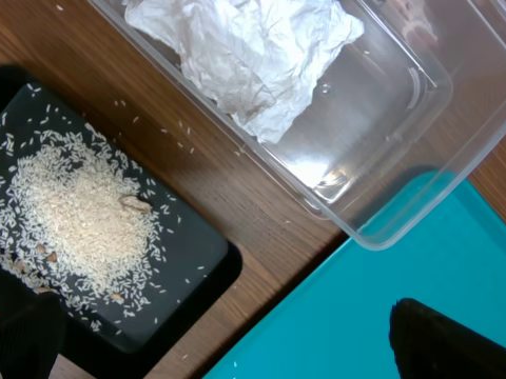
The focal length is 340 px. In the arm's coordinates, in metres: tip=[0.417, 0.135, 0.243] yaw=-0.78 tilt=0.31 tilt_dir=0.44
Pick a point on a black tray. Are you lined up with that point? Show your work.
Black tray: at (123, 354)
Where the gripper would land: (200, 182)
Error right in the image ~ -0.084 m
Error up in the image ~ -0.187 m
Image right, in the arm's axes = (cos(yaw), sin(yaw)) = (cos(-0.78), sin(-0.78)) = (0.711, -0.703)
Image up, in the arm's axes = (-sin(yaw), cos(yaw)) = (0.703, 0.711)
Move = error right * image right + error up * image up = -0.084 * (0.711, -0.703) + (-0.187) * (0.703, 0.711) = (-0.191, -0.074) m
Goal = tip + move = (0.417, 0.135) + (-0.191, -0.074) = (0.226, 0.061) m
Distance to move = sqrt((-0.191)**2 + (-0.074)**2) = 0.205 m
Lined up (within 0.02 m)? 0.205 >= 0.02, so no
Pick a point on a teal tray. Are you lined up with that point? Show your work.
Teal tray: at (461, 266)
Where the gripper would land: (200, 182)
Error right in the image ~ 0.288 m
Error up in the image ~ -0.096 m
Image right, in the arm's axes = (cos(yaw), sin(yaw)) = (cos(-0.78), sin(-0.78)) = (0.711, -0.703)
Image up, in the arm's axes = (-sin(yaw), cos(yaw)) = (0.703, 0.711)
Move = error right * image right + error up * image up = 0.288 * (0.711, -0.703) + (-0.096) * (0.703, 0.711) = (0.137, -0.271) m
Goal = tip + move = (0.417, 0.135) + (0.137, -0.271) = (0.554, -0.136) m
Distance to move = sqrt(0.137**2 + (-0.271)**2) = 0.304 m
Lined up (within 0.02 m)? 0.304 >= 0.02, so no
